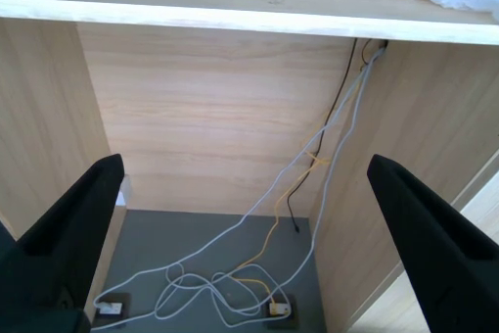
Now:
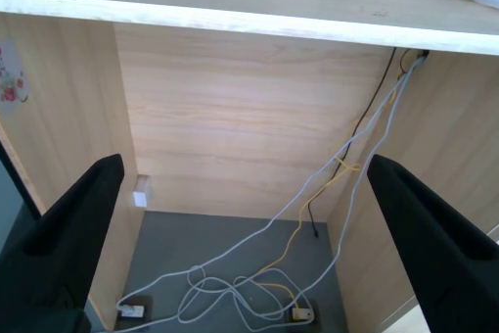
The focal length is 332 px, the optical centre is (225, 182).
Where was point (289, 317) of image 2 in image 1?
[266, 312]
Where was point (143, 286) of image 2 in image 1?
[119, 283]
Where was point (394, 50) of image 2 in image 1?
[355, 41]
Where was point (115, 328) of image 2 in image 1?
[93, 325]
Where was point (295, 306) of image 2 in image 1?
[272, 300]
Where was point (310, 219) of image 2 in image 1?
[289, 215]
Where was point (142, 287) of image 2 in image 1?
[118, 284]
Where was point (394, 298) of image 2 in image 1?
[363, 289]
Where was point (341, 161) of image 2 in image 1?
[313, 155]
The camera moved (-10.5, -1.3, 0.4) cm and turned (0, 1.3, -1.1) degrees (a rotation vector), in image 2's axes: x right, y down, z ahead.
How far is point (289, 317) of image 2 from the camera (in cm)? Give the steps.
Same point in image 1: (266, 312)
Lens distortion: small
With the camera's turn undone = (266, 312) rotated by (0, -1.3, 1.1) degrees = (256, 312)
Shift in x = 256 - 289 = -33 px
Pixels from centre = 256 - 225 = 31 px
Depth = (focal length * move right - pixels from centre * move ahead) / shift = (332 * (-10.5) - 31 * 0.4) / (-33) = (-3486 - 12.4) / (-33) = -3498.4 / (-33) = 106.0 cm
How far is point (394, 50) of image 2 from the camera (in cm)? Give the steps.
Same point in image 1: (355, 41)
Lens distortion: small
With the camera's turn undone = (355, 41) rotated by (0, -1.3, 1.1) degrees = (349, 45)
Shift in x = 349 - 394 = -45 px
Pixels from centre = 349 - 225 = 124 px
Depth = (focal length * move right - pixels from centre * move ahead) / shift = (332 * (-10.5) - 124 * 0.4) / (-45) = (-3486 - 49.6) / (-45) = -3535.6 / (-45) = 78.6 cm
